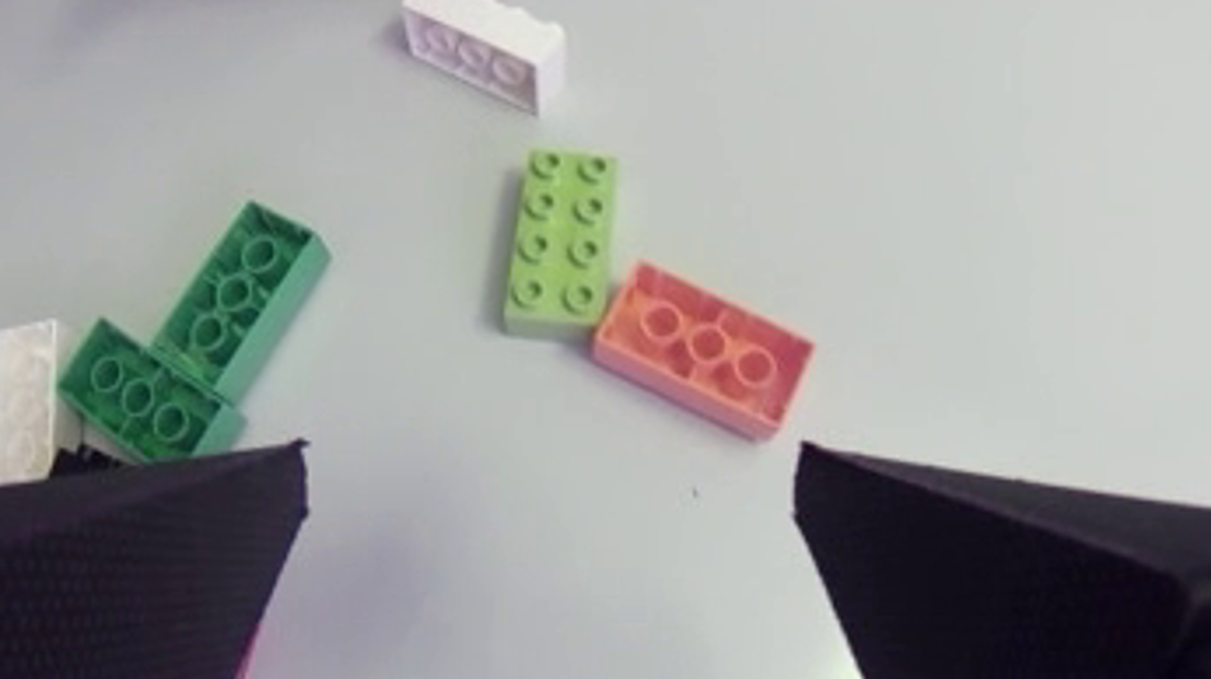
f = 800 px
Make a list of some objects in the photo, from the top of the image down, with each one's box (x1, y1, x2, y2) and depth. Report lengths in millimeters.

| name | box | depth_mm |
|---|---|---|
| light green toy brick | [504, 150, 616, 336] | 253 |
| light green toy brick | [154, 203, 329, 402] | 241 |
| light green toy brick | [60, 318, 245, 462] | 240 |

